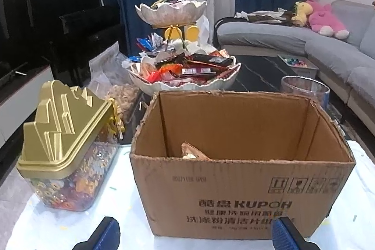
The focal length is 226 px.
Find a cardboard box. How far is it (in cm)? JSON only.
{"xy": [243, 189], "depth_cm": 22.1}
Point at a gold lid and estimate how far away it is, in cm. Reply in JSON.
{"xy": [67, 137], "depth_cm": 29.9}
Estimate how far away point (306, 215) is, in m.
0.25
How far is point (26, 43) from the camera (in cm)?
120.9
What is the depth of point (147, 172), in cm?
21.7
